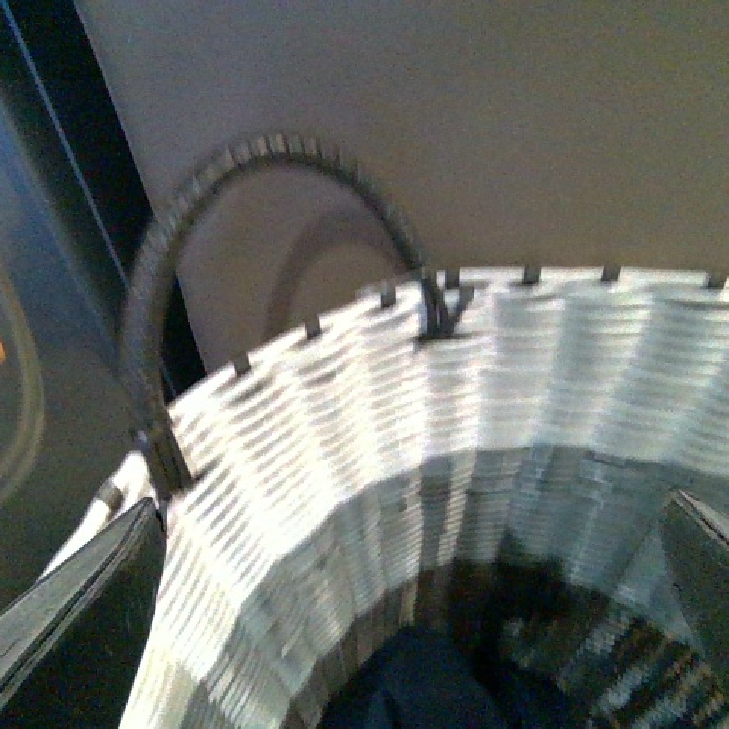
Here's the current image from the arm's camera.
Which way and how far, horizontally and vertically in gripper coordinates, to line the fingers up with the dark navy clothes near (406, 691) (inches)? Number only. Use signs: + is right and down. 1.2, 12.4
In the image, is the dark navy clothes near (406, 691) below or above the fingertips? below
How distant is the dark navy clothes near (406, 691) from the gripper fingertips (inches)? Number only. 14.0
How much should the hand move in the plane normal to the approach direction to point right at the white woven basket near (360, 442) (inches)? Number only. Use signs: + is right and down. -0.1, 4.5
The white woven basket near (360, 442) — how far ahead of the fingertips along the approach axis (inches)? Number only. 6.7
